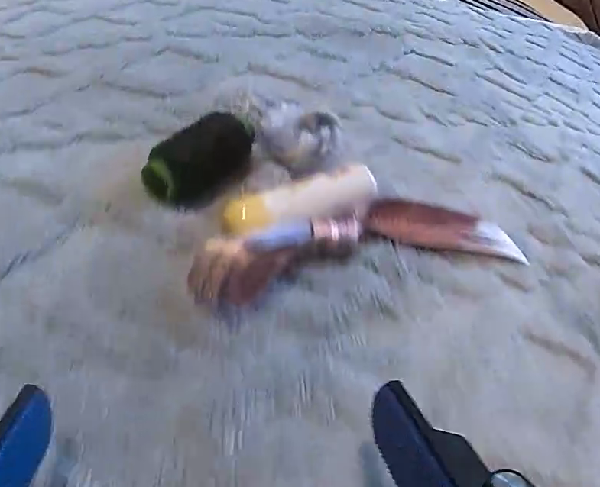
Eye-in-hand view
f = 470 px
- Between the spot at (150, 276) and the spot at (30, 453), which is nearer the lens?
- The spot at (30, 453).
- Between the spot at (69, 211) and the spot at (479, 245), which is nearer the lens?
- The spot at (69, 211).
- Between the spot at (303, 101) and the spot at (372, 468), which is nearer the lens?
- The spot at (372, 468).
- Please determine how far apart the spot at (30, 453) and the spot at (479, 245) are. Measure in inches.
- 7.4 inches.
